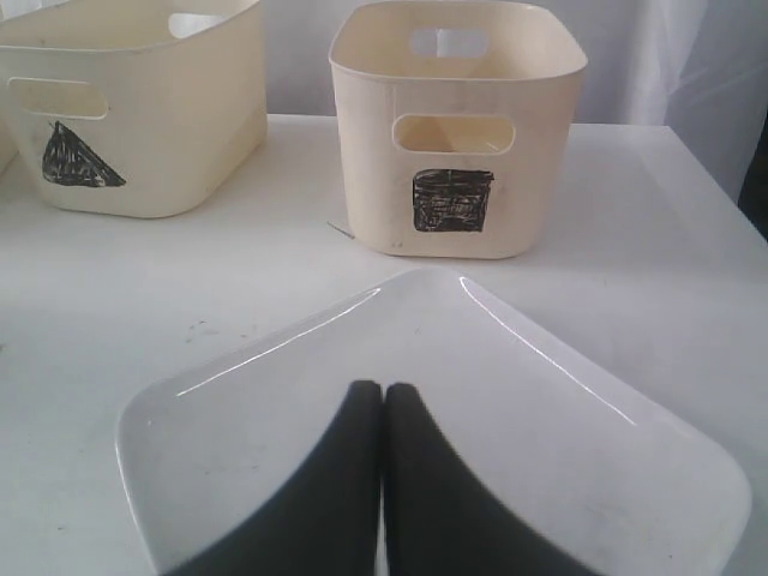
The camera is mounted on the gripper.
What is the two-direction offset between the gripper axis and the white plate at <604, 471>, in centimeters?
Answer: The alignment correction needed for the white plate at <604, 471> in the gripper frame is 11.5 centimeters to the right and 13.4 centimeters down.
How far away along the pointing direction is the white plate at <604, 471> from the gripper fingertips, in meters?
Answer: Estimated 0.144 meters.
